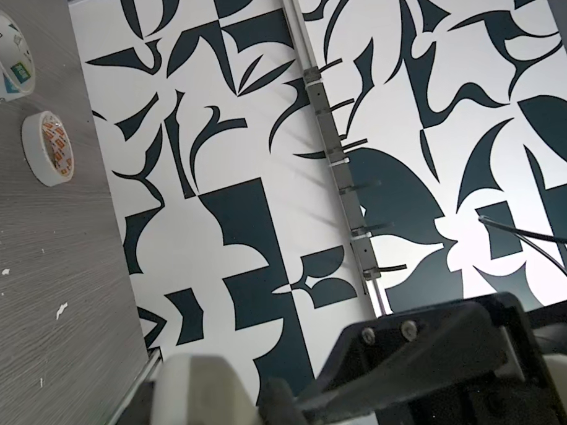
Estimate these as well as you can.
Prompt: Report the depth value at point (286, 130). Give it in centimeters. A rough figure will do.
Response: 85 centimeters

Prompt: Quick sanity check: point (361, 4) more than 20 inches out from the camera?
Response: Yep

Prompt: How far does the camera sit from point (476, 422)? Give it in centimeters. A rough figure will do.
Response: 18 centimeters

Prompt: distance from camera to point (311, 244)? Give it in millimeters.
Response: 855 millimeters

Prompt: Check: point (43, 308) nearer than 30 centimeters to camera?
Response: Nope

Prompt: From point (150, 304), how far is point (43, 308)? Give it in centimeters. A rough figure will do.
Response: 40 centimeters

